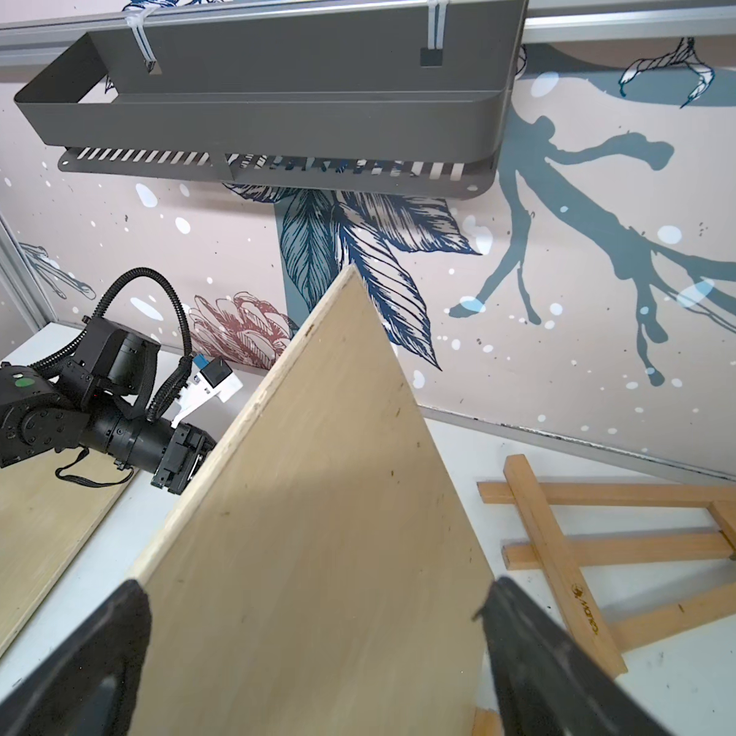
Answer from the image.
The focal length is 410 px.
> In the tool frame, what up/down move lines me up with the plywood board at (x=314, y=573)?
You'd move 6.5cm down.
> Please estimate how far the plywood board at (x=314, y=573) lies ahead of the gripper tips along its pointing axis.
Around 5.7cm forward.
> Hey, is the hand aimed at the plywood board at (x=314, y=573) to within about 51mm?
nope
